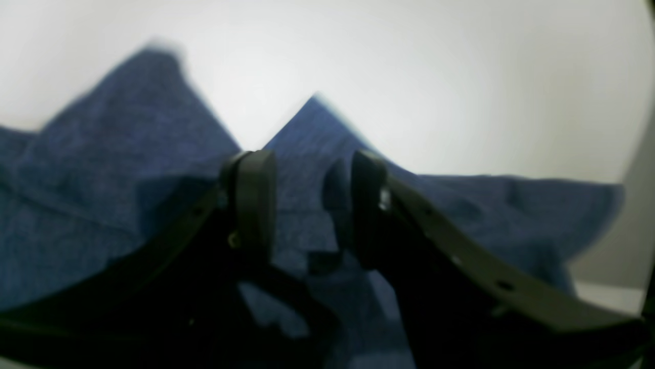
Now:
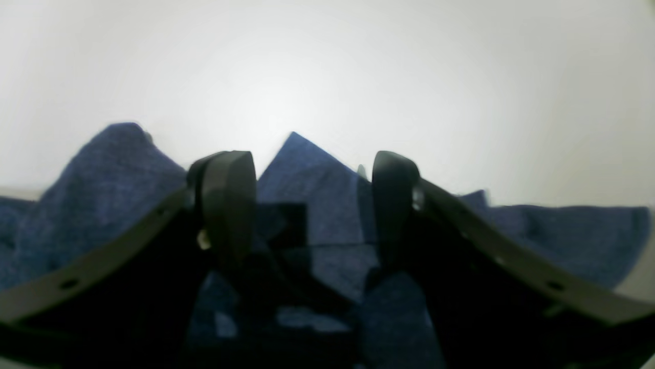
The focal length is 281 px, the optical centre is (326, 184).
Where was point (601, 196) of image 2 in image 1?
[567, 173]
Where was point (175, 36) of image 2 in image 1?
out of view
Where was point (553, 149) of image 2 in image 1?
[535, 127]
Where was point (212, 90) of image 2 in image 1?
[219, 21]
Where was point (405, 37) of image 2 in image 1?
out of view
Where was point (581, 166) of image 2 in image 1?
[555, 145]
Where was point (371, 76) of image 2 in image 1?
[386, 31]
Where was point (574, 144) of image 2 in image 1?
[552, 124]
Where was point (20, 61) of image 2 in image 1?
out of view
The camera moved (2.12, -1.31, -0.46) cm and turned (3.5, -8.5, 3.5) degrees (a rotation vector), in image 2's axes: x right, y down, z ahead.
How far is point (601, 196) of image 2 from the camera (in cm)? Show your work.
In image 1: (567, 173)
Lens distortion: small
Without the rotation = (567, 173) rotated by (-3.5, 8.5, -3.5) degrees = (649, 171)
Parallax in x = 649 - 601 = 48 px
Pixels from centre = 649 - 326 = 323 px
Depth = (focal length * move right - pixels from centre * move ahead) / parallax = (281 * 2.12 - 323 * (-0.46)) / 48 = (595.72 - (-148.58)) / 48 = 744.3 / 48 = 15.5 cm
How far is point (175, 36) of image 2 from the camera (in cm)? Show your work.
In image 1: out of view, so can't triangulate
Estimated depth ≈ 11.9 cm
